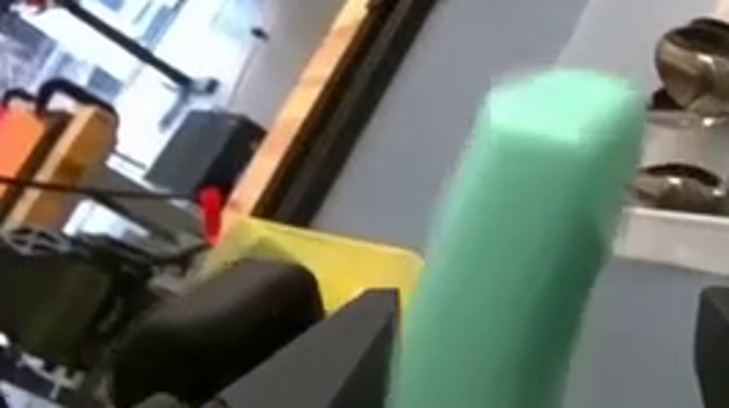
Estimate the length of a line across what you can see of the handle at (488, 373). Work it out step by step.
Actual size ≈ 1.7 cm
Opposite edges: (396, 352), (562, 390)
Size in the image = √((562 − 396)² + (390 − 352)²) = 170 px
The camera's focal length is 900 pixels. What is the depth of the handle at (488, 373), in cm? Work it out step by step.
Distance from the camera = focal length × actual size ÷ size in the image = 900 × 1.7 ÷ 170 = 9.0 cm
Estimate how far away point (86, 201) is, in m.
1.918
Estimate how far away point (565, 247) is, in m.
0.086
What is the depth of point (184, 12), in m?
3.978
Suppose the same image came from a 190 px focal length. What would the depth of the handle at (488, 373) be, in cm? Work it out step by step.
Distance from the camera = focal length × actual size ÷ size in the image = 190 × 1.7 ÷ 170 = 1.9 cm
